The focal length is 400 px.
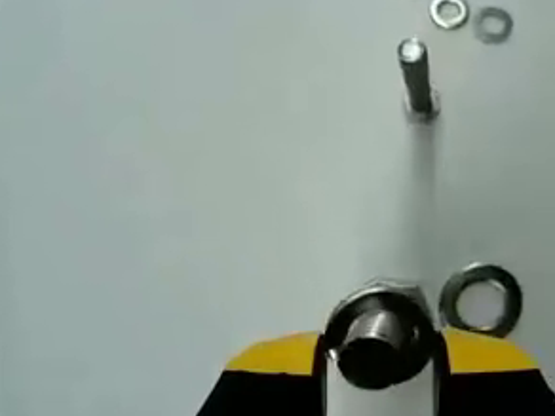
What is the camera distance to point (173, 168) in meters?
0.224

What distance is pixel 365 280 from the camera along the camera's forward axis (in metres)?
0.180

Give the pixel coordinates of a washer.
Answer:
[381, 335]

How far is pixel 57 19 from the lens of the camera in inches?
11.50

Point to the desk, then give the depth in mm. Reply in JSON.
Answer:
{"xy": [158, 111], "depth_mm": 232}

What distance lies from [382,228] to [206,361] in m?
0.122

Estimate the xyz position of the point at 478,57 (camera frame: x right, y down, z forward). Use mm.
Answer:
(93, -70, 163)

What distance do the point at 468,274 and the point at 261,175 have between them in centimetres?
11.0

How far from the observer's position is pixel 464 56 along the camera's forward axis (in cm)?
16.5

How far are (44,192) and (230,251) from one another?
0.573 ft

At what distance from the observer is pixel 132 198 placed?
23.6 centimetres

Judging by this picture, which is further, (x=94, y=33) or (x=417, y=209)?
(x=94, y=33)

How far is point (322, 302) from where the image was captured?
18.8cm

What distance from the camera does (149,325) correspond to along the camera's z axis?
22.8cm

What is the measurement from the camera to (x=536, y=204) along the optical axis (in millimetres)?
151

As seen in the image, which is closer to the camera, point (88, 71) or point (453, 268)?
point (453, 268)

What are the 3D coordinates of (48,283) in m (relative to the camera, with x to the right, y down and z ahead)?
(-0.179, 0.062, 0.270)

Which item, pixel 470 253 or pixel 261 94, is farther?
pixel 261 94

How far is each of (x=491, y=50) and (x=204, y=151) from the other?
0.516ft
